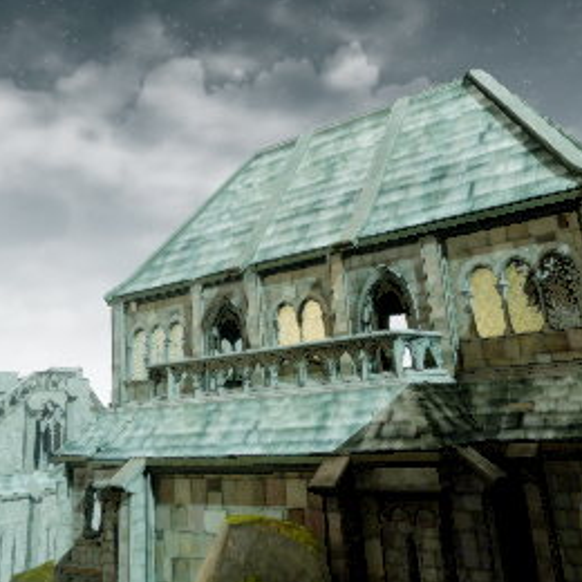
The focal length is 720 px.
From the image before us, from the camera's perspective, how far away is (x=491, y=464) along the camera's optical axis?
53.0 ft

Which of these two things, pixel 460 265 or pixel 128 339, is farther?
pixel 128 339

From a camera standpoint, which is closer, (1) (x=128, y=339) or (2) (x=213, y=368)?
(2) (x=213, y=368)

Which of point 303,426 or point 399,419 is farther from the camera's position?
point 303,426

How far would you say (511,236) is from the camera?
1844 centimetres

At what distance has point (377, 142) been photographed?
80.6ft

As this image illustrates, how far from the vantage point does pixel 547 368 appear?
17.7 meters

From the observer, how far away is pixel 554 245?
58.2 feet

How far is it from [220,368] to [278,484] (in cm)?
411

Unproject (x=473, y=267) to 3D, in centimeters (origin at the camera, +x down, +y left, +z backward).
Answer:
(-70, -477, -1904)

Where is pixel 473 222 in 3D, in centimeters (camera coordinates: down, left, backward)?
(-186, -479, -1887)

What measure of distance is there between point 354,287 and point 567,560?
27.5 feet

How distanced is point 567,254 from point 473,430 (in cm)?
474

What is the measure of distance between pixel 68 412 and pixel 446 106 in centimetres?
4074

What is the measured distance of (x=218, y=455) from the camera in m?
19.3

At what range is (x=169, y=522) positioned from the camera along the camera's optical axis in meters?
20.7

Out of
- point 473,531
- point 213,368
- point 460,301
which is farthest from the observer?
point 213,368

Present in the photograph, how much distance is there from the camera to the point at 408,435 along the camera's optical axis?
53.1ft

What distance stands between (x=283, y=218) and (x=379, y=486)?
10.7 meters

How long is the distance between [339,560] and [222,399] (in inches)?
232

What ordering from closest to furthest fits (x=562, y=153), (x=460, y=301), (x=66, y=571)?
(x=562, y=153) → (x=460, y=301) → (x=66, y=571)

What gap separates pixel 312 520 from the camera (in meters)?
17.8

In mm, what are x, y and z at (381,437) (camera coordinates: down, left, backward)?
(3060, -1979, -16594)
